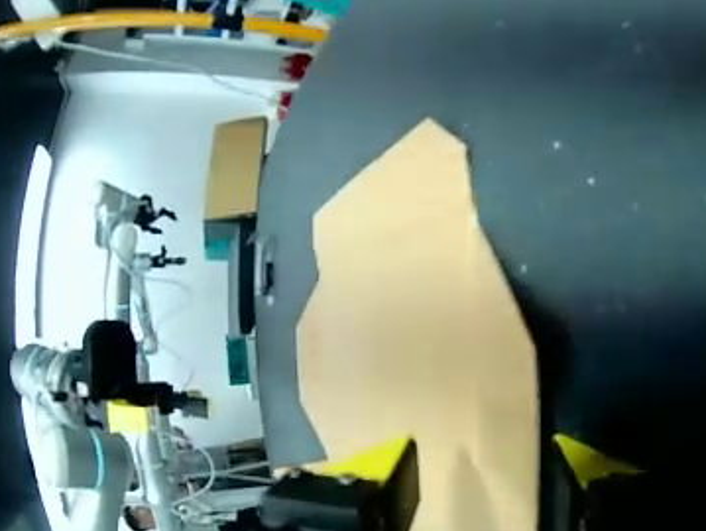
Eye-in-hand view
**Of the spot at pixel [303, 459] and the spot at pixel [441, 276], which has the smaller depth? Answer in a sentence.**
It looks like the spot at pixel [441, 276] is nearer.

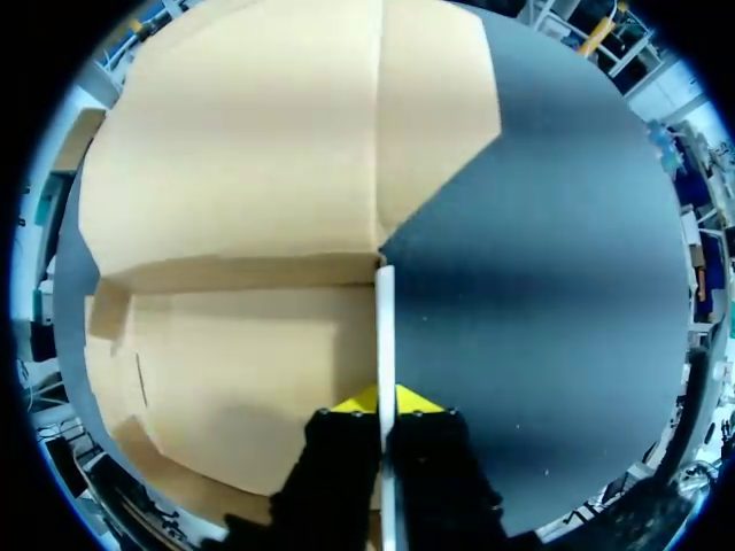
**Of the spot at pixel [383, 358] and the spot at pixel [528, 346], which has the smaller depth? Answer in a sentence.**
It looks like the spot at pixel [383, 358] is nearer.

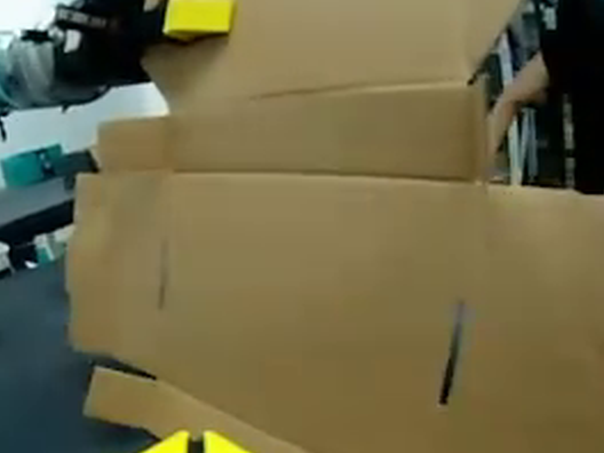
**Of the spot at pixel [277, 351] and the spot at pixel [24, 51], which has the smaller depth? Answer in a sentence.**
It looks like the spot at pixel [277, 351] is nearer.

